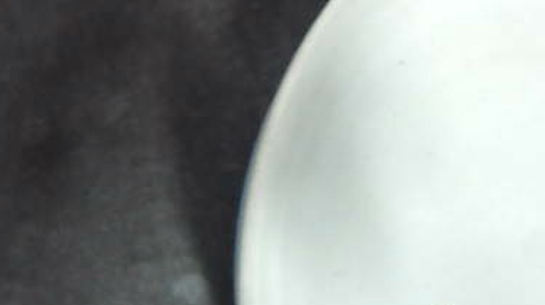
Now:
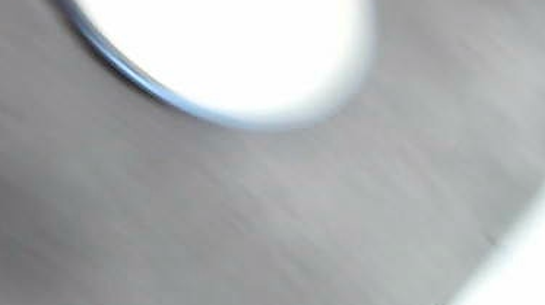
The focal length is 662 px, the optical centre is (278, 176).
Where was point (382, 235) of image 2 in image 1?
out of view
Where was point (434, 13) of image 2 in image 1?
out of view
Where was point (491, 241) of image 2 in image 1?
out of view
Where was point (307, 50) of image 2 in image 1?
out of view
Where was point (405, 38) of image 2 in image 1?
out of view
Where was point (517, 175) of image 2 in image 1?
out of view
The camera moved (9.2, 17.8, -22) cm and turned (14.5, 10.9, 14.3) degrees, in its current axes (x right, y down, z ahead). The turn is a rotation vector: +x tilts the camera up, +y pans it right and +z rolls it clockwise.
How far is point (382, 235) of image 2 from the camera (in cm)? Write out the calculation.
In image 1: out of view, so can't triangulate
Estimated depth ≈ 42.7 cm
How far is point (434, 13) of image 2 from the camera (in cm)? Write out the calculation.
In image 1: out of view, so can't triangulate
Estimated depth ≈ 52.2 cm
